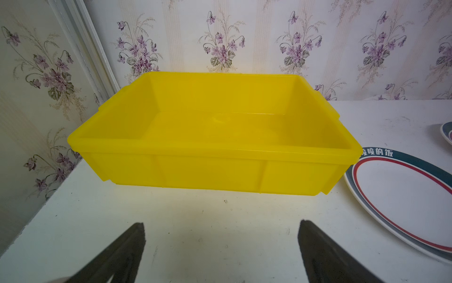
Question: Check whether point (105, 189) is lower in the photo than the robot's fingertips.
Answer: No.

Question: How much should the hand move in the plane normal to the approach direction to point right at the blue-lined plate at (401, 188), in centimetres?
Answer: To center the blue-lined plate at (401, 188) on the tool axis, the gripper moves 28.6 centimetres to the right and 8.9 centimetres down.

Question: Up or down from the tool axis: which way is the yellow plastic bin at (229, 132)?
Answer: In gripper coordinates, pointing straight at the yellow plastic bin at (229, 132) requires the gripper to move down.

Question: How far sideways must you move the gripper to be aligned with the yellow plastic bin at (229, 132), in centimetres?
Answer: For the yellow plastic bin at (229, 132): 1.9 centimetres to the right.

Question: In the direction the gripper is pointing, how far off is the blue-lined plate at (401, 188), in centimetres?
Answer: Something like 12.8 centimetres.

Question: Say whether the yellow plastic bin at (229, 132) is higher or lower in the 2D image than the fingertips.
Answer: The yellow plastic bin at (229, 132) is higher in the 2D image.

